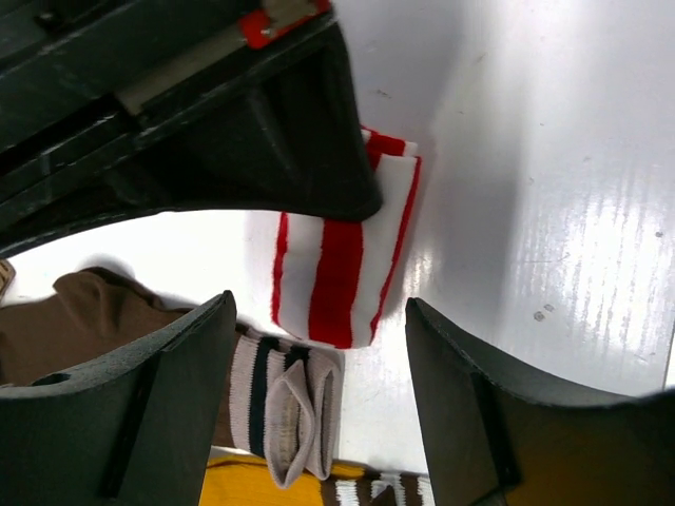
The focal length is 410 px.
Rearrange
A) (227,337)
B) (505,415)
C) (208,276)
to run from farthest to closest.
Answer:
(208,276) → (227,337) → (505,415)

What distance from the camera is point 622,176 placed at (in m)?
0.148

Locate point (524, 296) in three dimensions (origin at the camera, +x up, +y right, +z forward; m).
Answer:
(-0.017, 0.077, 0.169)

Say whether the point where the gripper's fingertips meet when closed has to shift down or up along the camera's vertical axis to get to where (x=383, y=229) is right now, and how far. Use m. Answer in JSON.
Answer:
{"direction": "up", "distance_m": 0.028}

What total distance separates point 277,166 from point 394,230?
0.188 feet

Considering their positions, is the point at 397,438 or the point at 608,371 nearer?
the point at 608,371

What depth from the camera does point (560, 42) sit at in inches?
5.84

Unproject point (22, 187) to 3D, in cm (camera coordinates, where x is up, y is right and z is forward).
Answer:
(1.5, -6.8, 8.8)

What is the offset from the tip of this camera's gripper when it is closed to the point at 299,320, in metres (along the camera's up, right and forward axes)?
(-0.008, -0.009, 0.014)

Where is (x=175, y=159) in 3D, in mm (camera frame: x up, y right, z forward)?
(26, -43, 111)

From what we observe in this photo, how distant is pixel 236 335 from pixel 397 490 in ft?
0.366

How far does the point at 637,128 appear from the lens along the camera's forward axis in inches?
5.68

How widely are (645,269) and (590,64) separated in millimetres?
77

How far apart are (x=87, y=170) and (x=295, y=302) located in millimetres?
89

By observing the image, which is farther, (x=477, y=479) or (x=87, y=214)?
(x=87, y=214)

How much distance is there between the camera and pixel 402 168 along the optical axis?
0.497 ft

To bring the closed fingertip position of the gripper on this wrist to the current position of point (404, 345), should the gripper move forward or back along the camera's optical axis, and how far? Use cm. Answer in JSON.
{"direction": "forward", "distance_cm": 4.3}

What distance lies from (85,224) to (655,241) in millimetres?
184

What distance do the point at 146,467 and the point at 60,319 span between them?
24.2cm

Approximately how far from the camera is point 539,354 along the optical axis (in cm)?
17.0

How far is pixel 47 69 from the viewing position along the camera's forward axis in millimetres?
70

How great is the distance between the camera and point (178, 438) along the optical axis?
97 mm

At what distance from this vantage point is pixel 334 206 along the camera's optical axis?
0.481 feet

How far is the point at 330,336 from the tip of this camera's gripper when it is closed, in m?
0.019

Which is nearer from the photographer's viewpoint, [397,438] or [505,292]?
[505,292]

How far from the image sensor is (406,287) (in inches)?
7.36

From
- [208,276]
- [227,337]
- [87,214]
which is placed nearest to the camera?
[87,214]
